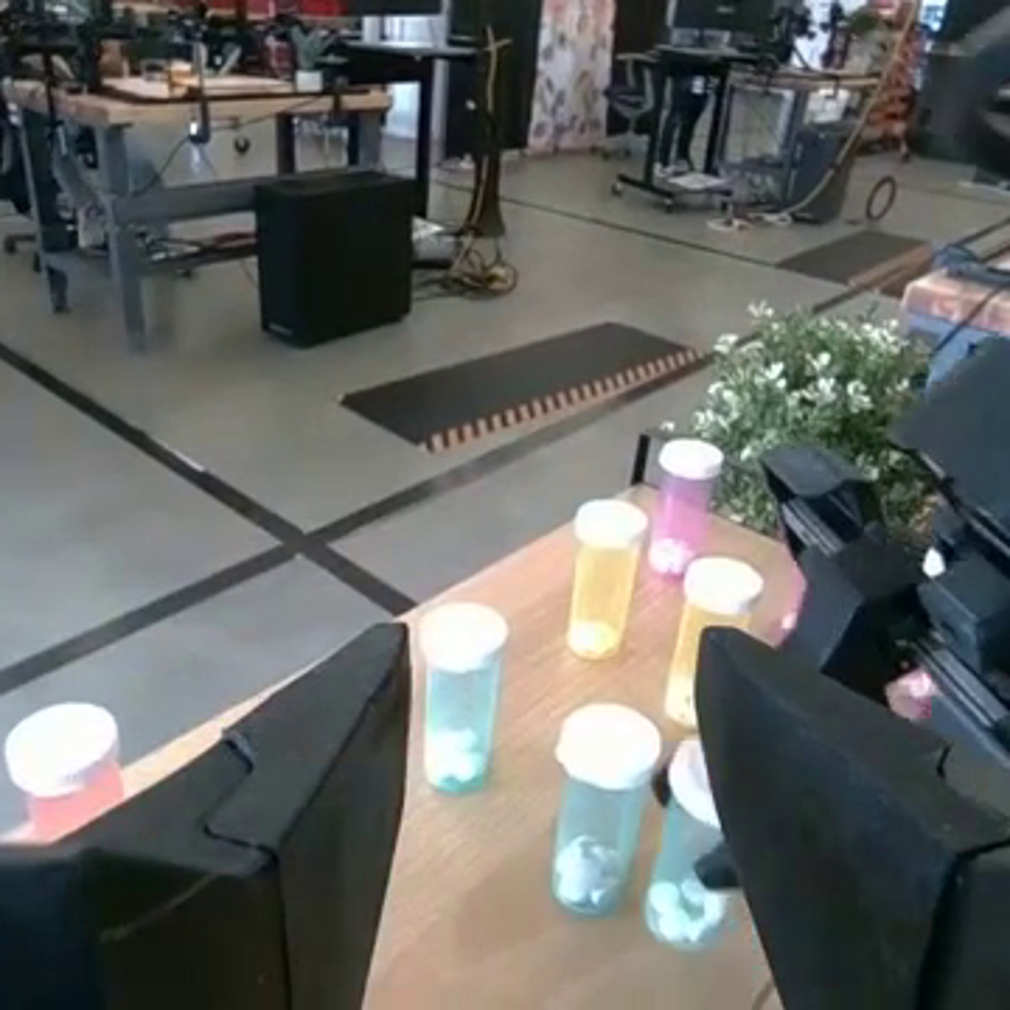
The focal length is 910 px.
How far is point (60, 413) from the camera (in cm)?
272.7
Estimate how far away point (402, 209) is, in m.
3.401
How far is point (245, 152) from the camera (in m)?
3.789
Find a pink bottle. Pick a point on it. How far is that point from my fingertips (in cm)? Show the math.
Where the fingertips would meet: pixel (572, 671), depth ~ 11.0 cm
Pink bottle: pixel (691, 461), depth ~ 40.1 cm
Forward = object depth - fingertip depth = 40.1 - 11.0 = 29.1 cm
Right of the fingertips ~ 7.9 cm
Down from the fingertips ~ -4.2 cm
Distance = sqrt(forward**2 + right**2 + down**2) = sqrt(29.1**2 + 7.9**2 + (-4.2)**2) = 30.4 cm
